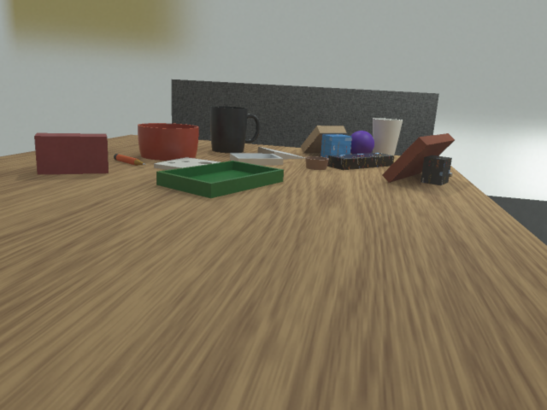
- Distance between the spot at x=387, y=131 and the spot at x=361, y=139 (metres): 0.079
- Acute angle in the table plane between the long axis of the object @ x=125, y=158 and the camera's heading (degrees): 49
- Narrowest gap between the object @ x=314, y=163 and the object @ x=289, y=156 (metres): 0.097
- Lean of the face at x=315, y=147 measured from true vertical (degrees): 48
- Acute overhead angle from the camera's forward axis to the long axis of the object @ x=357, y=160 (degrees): 53
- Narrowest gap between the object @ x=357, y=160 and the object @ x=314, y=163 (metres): 0.015
